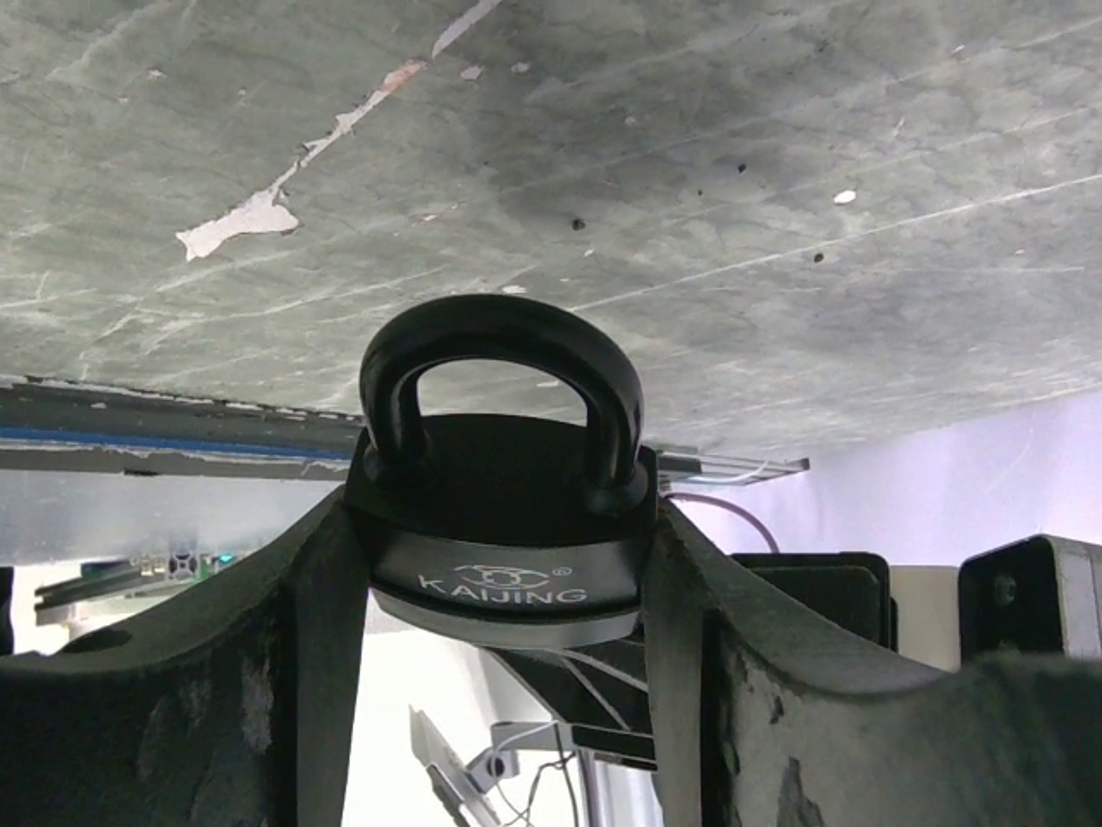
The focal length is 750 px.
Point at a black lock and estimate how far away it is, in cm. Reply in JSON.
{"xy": [501, 503], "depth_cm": 13.1}
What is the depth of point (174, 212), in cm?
16.1
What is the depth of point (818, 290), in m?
0.260
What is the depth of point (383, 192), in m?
0.165
